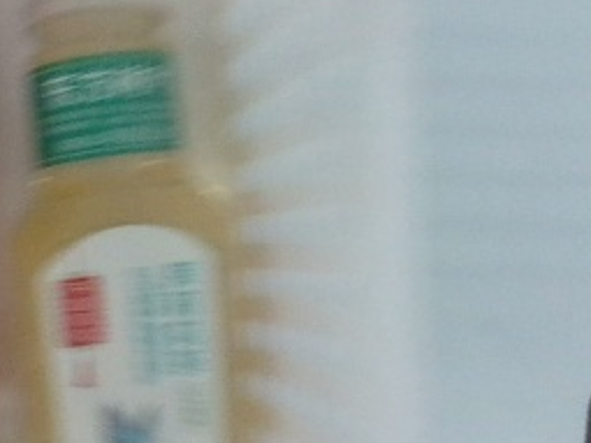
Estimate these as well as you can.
**What depth does the camera see pixel <137, 349> at? No need to be exact.**
263 mm.

**Report the depth value at pixel <140, 26>. No need to be exact.**
274 mm.

**How far from pixel <504, 193> is pixel <522, 73>? No need to be exact.**
43 mm.

**How much distance separates the camera from pixel <200, 56>? No need to be exact.**
346 mm.

**Pixel <480, 131> closer than 500 mm to the lens?**
Yes.

**what depth is pixel <504, 193> at
No need to be exact.**
367 mm.

